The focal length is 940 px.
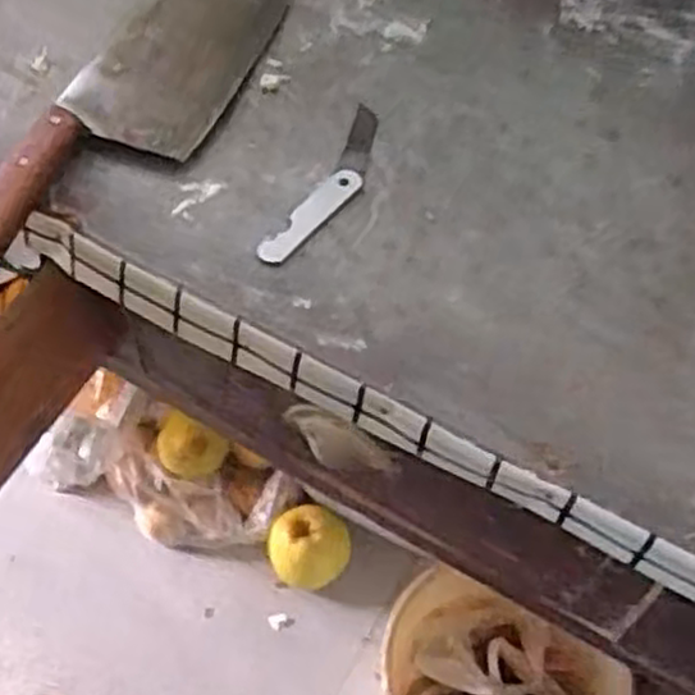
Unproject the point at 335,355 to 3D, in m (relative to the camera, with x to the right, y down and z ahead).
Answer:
(-0.007, 0.004, 0.530)

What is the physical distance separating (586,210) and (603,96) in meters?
0.101

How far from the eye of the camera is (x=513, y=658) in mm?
963

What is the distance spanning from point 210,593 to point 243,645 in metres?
0.084

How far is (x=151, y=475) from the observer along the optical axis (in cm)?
129.9

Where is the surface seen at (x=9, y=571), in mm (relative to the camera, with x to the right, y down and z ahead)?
(-486, 322, 1335)

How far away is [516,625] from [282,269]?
0.638 meters

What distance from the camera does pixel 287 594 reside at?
1.261 m

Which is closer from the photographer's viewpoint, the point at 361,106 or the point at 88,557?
the point at 361,106

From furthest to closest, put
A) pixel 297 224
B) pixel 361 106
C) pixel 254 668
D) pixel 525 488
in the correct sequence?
pixel 254 668 → pixel 361 106 → pixel 297 224 → pixel 525 488

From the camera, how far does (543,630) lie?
1.083 metres

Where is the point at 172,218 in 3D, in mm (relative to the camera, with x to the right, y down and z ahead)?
(-109, -80, 577)

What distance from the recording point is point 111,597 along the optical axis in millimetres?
1306

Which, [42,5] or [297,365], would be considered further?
[42,5]

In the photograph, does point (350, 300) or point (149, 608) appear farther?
point (149, 608)

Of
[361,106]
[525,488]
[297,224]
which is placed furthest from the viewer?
[361,106]

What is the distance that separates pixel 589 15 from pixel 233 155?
0.275 m

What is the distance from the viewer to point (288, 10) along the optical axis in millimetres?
669

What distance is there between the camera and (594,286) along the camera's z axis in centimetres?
56.1

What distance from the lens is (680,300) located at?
1.836ft

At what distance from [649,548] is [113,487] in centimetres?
98.4

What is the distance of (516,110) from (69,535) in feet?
3.220

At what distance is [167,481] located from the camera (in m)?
1.288
